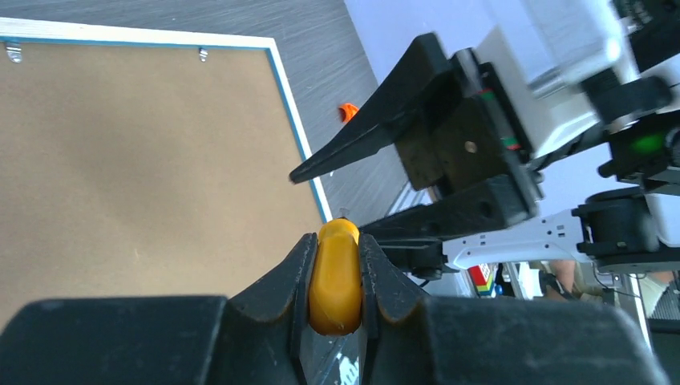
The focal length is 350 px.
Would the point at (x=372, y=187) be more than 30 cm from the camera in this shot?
Yes
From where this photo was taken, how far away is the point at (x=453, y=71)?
16.5 cm
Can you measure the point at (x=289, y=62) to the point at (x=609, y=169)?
46.2 cm
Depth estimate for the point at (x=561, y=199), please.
74.8 cm
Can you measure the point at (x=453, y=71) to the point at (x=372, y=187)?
53.4 cm
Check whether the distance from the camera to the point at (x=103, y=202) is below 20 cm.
No
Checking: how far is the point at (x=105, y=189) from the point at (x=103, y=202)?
1.2 cm
